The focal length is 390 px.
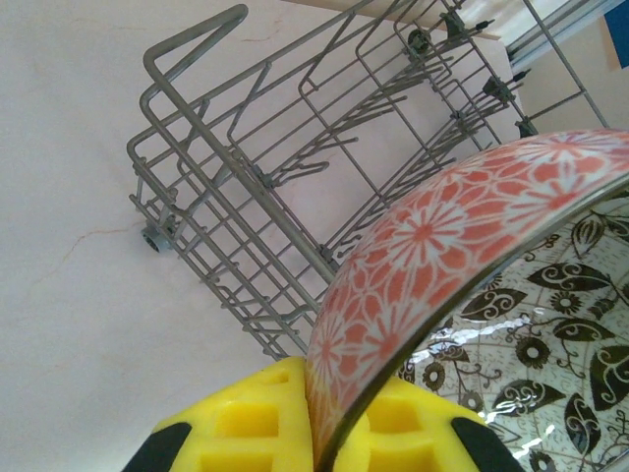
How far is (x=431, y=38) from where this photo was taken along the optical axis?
1.845ft

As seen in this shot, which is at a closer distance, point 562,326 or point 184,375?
point 562,326

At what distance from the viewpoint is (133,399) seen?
1.112 ft

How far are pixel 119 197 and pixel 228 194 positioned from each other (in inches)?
4.10

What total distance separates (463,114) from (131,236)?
468 mm

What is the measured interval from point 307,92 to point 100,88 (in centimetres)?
22.4

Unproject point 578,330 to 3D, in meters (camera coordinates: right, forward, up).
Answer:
(0.097, 0.141, -0.035)

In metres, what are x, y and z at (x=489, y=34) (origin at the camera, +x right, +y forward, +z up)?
(0.316, 0.692, 0.363)

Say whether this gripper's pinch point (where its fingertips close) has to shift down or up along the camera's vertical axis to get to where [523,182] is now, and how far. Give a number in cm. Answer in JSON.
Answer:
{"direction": "up", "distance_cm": 4.4}

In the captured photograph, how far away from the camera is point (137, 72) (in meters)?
0.40

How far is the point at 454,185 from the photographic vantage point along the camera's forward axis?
0.243 ft

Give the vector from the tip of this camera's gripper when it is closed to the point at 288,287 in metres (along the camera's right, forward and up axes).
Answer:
(-0.030, 0.318, -0.020)

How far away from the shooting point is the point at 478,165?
0.248ft

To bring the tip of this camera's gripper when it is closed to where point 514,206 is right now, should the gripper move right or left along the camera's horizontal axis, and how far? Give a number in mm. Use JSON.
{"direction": "right", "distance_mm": 30}

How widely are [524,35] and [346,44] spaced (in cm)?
41.2

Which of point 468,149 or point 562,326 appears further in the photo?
point 468,149

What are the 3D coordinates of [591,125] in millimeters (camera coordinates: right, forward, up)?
(474, 656, 189)

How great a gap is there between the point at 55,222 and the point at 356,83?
37.5cm

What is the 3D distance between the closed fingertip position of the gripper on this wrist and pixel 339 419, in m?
0.04

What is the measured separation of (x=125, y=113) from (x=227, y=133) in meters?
0.10

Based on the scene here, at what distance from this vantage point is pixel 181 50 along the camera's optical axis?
0.43 meters

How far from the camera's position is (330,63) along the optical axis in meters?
0.50

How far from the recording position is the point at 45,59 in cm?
36.6

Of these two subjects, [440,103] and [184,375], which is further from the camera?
[440,103]

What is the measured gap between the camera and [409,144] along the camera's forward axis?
1.724ft

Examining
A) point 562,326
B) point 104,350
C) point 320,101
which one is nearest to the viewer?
point 562,326

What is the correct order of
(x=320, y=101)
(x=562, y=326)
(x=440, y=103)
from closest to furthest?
1. (x=562, y=326)
2. (x=320, y=101)
3. (x=440, y=103)
